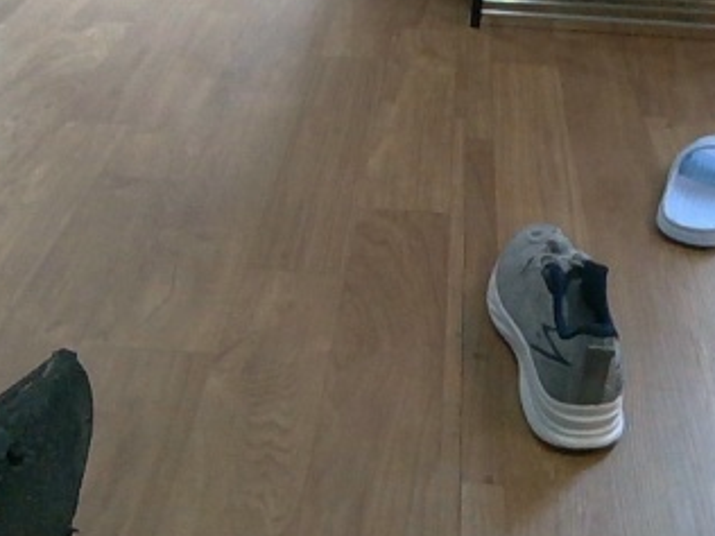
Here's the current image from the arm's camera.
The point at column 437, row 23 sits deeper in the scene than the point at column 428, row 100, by 22cm.
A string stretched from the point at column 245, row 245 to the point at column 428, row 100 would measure 41cm.
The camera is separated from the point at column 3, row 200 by 103cm.
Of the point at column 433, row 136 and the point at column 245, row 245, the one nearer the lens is the point at column 245, row 245.
